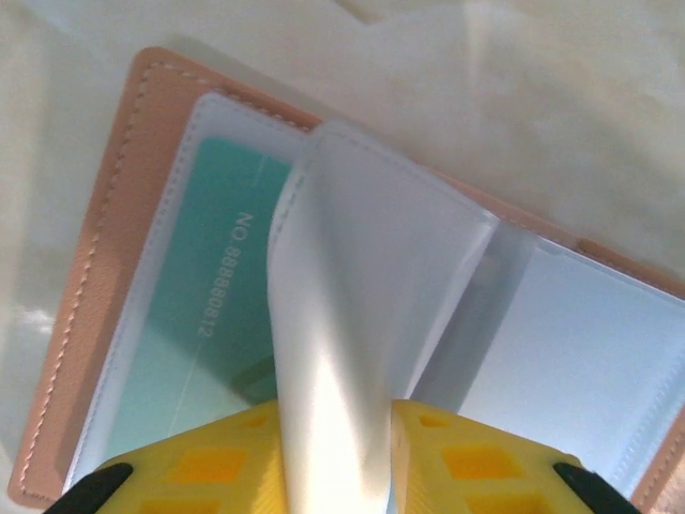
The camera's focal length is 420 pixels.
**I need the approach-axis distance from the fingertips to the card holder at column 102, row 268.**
About 1.2 cm.

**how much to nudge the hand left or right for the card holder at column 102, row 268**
Left: 5.2 cm.

